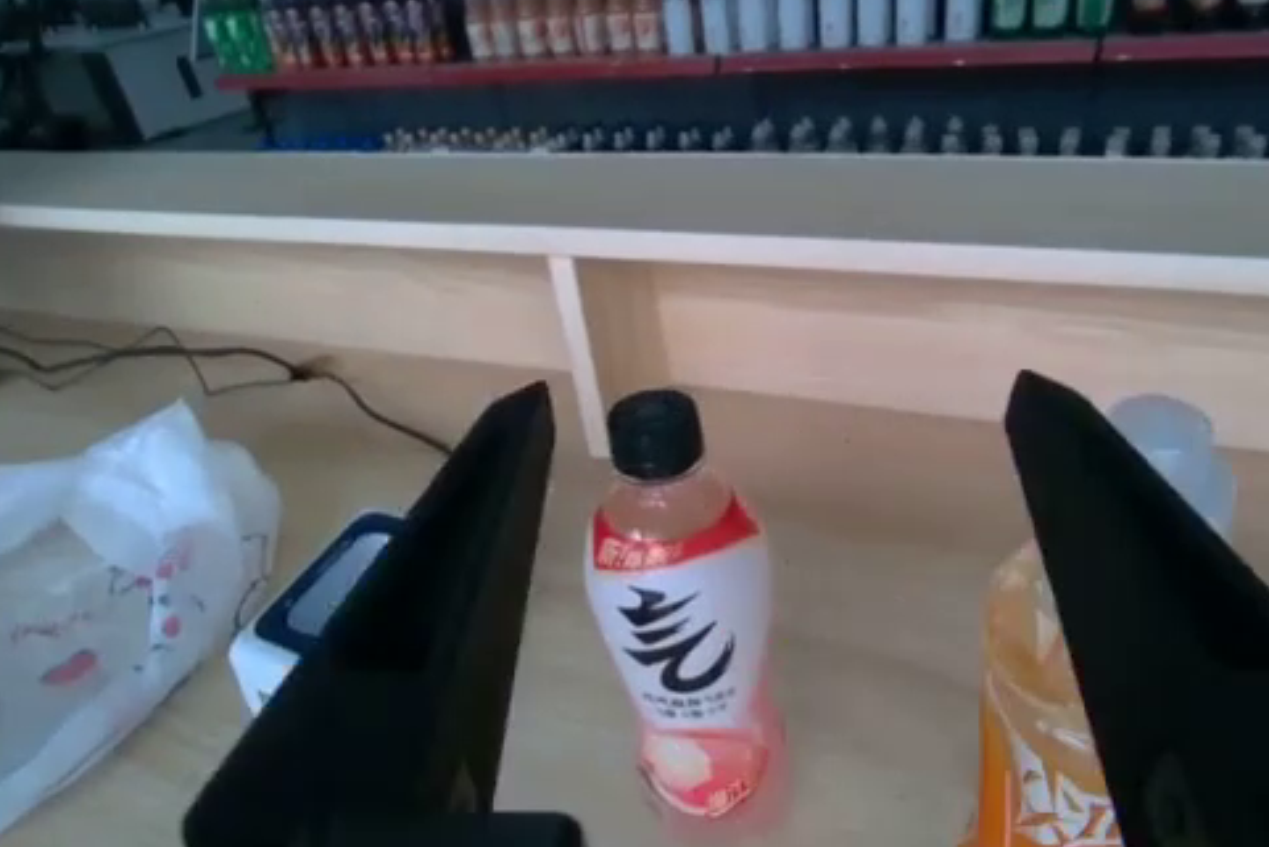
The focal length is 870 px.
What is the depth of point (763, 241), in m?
0.461
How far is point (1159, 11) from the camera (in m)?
1.563
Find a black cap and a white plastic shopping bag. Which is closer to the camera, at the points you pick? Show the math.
Black cap: at (655, 436), depth ≈ 26.0 cm
White plastic shopping bag: at (27, 616), depth ≈ 52.4 cm
Comparison: 26.0 < 52.4
Closer: black cap
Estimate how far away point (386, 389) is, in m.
0.695
